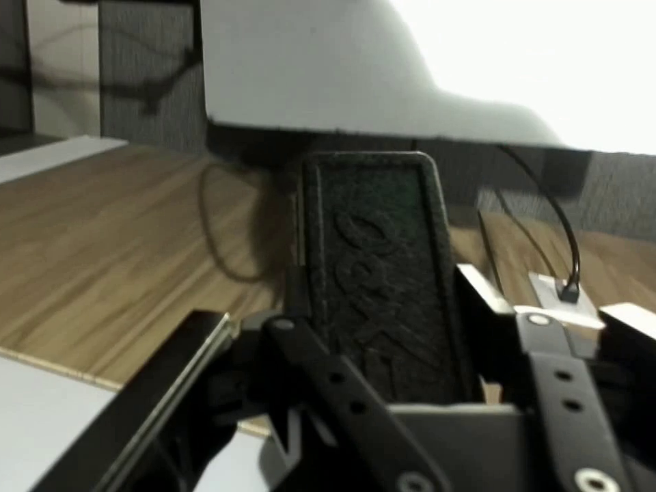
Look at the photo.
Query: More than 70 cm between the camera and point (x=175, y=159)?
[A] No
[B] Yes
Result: B
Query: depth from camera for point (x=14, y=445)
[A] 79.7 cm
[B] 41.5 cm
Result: B
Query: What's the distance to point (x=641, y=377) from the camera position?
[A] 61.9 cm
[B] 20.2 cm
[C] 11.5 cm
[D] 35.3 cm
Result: C
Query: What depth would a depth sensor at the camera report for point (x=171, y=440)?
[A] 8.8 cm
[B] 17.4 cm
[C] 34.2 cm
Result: A
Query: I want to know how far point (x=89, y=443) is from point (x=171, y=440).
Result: 1.4 cm
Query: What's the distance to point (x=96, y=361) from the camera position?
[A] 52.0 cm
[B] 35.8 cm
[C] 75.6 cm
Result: A
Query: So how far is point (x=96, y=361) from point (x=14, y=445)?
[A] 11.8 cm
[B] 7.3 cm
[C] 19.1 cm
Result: A
